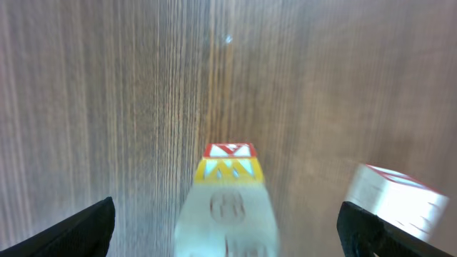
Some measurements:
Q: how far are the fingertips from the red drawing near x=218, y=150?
45mm
